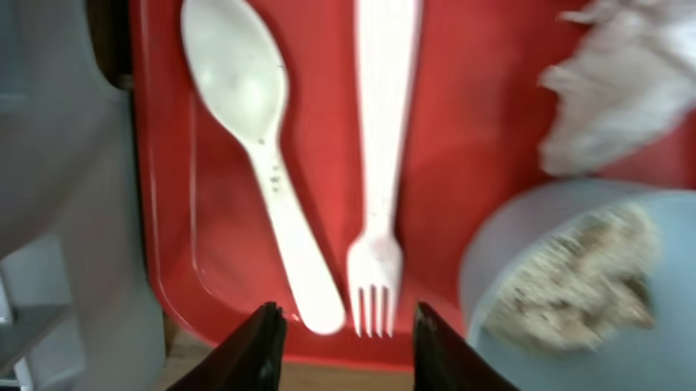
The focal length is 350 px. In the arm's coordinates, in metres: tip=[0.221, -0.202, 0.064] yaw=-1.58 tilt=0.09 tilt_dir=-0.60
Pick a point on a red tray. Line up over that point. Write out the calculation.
Red tray: pixel (457, 196)
Going straight down, the gripper lands at: (338, 211)
Gap right in the image: about 0.055 m
Gap up in the image: about 0.008 m
Image right, in the arm's axes = (cos(yaw), sin(yaw)) = (cos(-1.58), sin(-1.58)) = (-0.009, -1.000)
Image up, in the arm's axes = (-sin(yaw), cos(yaw)) = (1.000, -0.009)
Move = gap right * image right + gap up * image up = 0.055 * (-0.009, -1.000) + 0.008 * (1.000, -0.009) = (0.008, -0.055) m
Goal = tip + move = (0.221, -0.202) + (0.008, -0.055) = (0.229, -0.257) m
Distance to move = sqrt(0.008^2 + (-0.055)^2) = 0.056 m
Lined up before moving (within 0.02 m)? 0.056 >= 0.02, so no
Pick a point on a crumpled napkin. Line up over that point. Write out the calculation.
Crumpled napkin: pixel (631, 99)
Going straight down, the gripper lands at: (338, 211)
Gap right in the image: about 0.105 m
Gap up in the image: about 0.054 m
Image right, in the arm's axes = (cos(yaw), sin(yaw)) = (cos(-1.58), sin(-1.58)) = (-0.009, -1.000)
Image up, in the arm's axes = (-sin(yaw), cos(yaw)) = (1.000, -0.009)
Move = gap right * image right + gap up * image up = 0.105 * (-0.009, -1.000) + 0.054 * (1.000, -0.009) = (0.053, -0.105) m
Goal = tip + move = (0.221, -0.202) + (0.053, -0.105) = (0.274, -0.307) m
Distance to move = sqrt(0.053^2 + (-0.105)^2) = 0.118 m
Lined up before moving (within 0.02 m)? 0.118 >= 0.02, so no
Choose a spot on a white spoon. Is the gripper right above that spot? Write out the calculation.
White spoon: pixel (256, 142)
Going straight down, the gripper lands at: (338, 211)
Gap right in the image: about -0.034 m
Gap up in the image: about 0.034 m
Image right, in the arm's axes = (cos(yaw), sin(yaw)) = (cos(-1.58), sin(-1.58)) = (-0.009, -1.000)
Image up, in the arm's axes = (-sin(yaw), cos(yaw)) = (1.000, -0.009)
Move = gap right * image right + gap up * image up = -0.034 * (-0.009, -1.000) + 0.034 * (1.000, -0.009) = (0.034, 0.034) m
Goal = tip + move = (0.221, -0.202) + (0.034, 0.034) = (0.255, -0.168) m
Distance to move = sqrt(0.034^2 + 0.034^2) = 0.048 m
Lined up (within 0.02 m)? 0.048 >= 0.02, so no
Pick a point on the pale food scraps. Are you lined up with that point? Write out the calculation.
Pale food scraps: pixel (576, 273)
Going straight down, the gripper lands at: (338, 211)
Gap right in the image: about 0.106 m
Gap up in the image: about -0.022 m
Image right, in the arm's axes = (cos(yaw), sin(yaw)) = (cos(-1.58), sin(-1.58)) = (-0.009, -1.000)
Image up, in the arm's axes = (-sin(yaw), cos(yaw)) = (1.000, -0.009)
Move = gap right * image right + gap up * image up = 0.106 * (-0.009, -1.000) + (-0.022) * (1.000, -0.009) = (-0.023, -0.106) m
Goal = tip + move = (0.221, -0.202) + (-0.023, -0.106) = (0.198, -0.308) m
Distance to move = sqrt((-0.023)^2 + (-0.106)^2) = 0.108 m
Lined up (within 0.02 m)? 0.108 >= 0.02, so no
